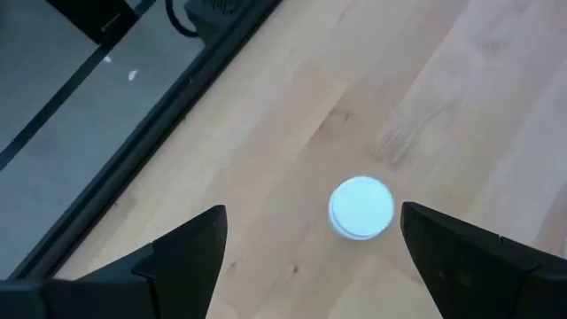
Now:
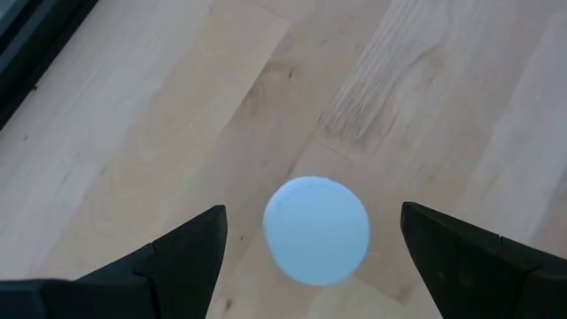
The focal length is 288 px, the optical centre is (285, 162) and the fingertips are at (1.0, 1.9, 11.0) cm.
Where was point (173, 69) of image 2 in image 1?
[267, 112]
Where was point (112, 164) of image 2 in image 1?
[224, 170]
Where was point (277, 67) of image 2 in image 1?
[337, 113]
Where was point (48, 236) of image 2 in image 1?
[183, 213]
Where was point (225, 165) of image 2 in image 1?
[300, 173]
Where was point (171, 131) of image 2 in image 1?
[264, 151]
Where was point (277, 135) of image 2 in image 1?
[337, 156]
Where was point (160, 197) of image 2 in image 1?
[255, 192]
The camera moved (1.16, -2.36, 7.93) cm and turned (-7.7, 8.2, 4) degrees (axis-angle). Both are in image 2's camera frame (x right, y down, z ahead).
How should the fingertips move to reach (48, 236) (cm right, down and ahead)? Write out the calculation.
In image 1: (183, 213)
Lens distortion: small
Without the rotation = (183, 213) rotated by (7.7, -8.2, -4) degrees = (139, 184)
Parallax in x = 139 - 48 = 91 px
Pixels from centre = 139 - 285 = -146 px
Depth = (focal length × move right - pixels from centre × move ahead) / parallax = (288 × 1.16 - (-146) × 7.93) / 91 = (334.08 - (-1157.78)) / 91 = 1491.86 / 91 = 16.4 cm
Right of the camera ≈ -13.7 cm
Down from the camera ≈ 4.3 cm
From the fingertips = (right, down, depth) - fingertips = (-13.7, 4.3, 16.4) - (1.0, 1.9, 11.0) = (-14.7, 2.4, 5.4) cm
Between the fingers? no
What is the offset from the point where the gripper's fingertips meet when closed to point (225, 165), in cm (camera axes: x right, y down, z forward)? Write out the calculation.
In image 1: (300, 173)
Lens distortion: small
Without the rotation = (300, 173) rotated by (7.7, -8.2, -4) degrees = (258, 135)
Parallax in x = 258 - 225 = 33 px
Pixels from centre = 258 - 285 = -27 px
Depth = (focal length × move right - pixels from centre × move ahead) / parallax = (288 × 1.16 - (-27) × 7.93) / 33 = (334.08 - (-214.11)) / 33 = 548.19 / 33 = 16.6 cm
Right of the camera = (x - centre x) × depth / focal length = (225 - 285) × 16.6 / 288 = -3.5 cm
Down from the camera = (y - centre y) × depth / focal length = (165 - 162) × 16.6 / 288 = 0.2 cm
From the fingertips = (right, down, depth) - fingertips = (-3.5, 0.2, 16.6) - (1.0, 1.9, 11.0) = (-4.5, -1.7, 5.6) cm
Between the fingers? no
